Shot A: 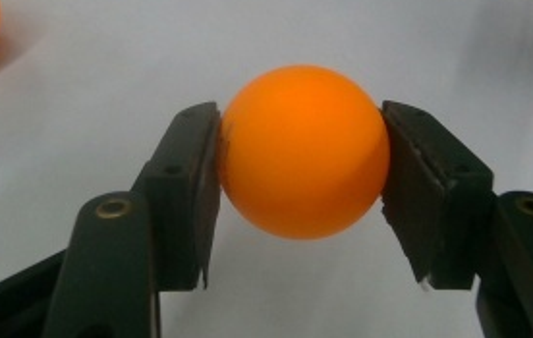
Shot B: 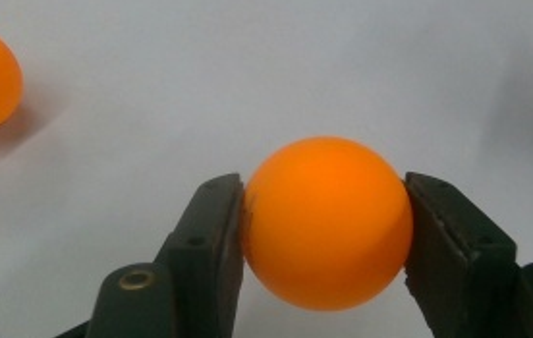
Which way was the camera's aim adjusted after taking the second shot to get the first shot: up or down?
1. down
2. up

1. down

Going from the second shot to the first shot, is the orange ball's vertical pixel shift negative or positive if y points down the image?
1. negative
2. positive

1. negative

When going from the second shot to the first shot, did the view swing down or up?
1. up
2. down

2. down

